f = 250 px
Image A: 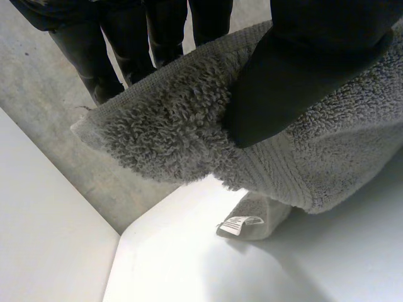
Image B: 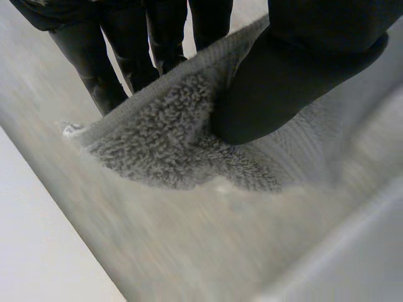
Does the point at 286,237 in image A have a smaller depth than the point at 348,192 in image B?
yes
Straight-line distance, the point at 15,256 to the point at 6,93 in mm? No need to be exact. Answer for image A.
397
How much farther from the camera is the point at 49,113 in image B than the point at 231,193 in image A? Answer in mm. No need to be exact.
151
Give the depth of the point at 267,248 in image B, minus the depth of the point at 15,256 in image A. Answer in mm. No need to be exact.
187
